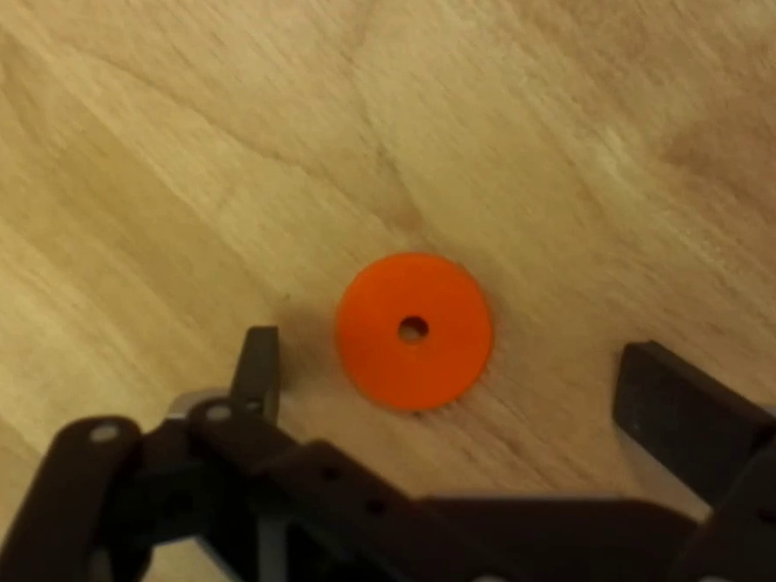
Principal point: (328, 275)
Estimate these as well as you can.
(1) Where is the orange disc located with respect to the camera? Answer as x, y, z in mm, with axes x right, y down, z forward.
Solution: (20, 8, 150)
